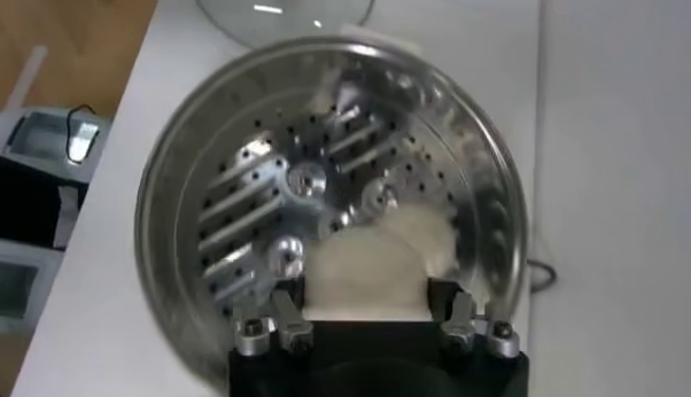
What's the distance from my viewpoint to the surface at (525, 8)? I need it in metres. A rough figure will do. About 0.63 m.
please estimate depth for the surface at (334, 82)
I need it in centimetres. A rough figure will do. About 37 cm.
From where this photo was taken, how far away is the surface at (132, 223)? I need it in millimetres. About 468 mm.
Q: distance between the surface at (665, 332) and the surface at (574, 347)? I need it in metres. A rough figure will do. About 0.14 m.
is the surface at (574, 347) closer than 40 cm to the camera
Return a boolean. False
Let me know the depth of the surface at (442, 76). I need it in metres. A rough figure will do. About 0.32 m.
